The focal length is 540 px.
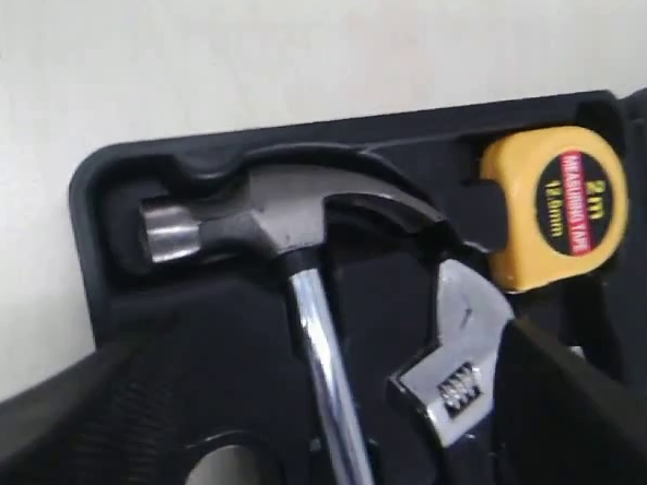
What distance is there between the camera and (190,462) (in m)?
0.157

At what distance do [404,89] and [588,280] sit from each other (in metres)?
0.106

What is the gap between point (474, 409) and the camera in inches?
7.65

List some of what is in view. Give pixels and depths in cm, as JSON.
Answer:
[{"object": "yellow tape measure", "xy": [560, 204], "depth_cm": 20.4}, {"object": "open black toolbox", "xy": [102, 198], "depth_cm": 14.7}]

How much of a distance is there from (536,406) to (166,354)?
6.5cm

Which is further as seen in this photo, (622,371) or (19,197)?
(622,371)

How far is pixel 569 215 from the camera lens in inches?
8.09

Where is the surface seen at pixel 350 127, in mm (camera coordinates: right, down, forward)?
(9, -37, 173)

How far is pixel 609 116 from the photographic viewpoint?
220 millimetres

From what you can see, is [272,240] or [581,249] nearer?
[272,240]

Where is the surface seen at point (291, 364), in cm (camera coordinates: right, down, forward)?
(-1.0, 3.8, 16.9)

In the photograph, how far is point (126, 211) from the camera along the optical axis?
0.490ft

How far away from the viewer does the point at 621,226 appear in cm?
21.6

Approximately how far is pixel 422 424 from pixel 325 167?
0.306 feet

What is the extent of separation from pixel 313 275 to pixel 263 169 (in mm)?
37

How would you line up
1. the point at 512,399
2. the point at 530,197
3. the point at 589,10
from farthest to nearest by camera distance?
the point at 589,10, the point at 530,197, the point at 512,399

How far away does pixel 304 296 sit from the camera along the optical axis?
170 millimetres

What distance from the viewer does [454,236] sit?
0.626ft
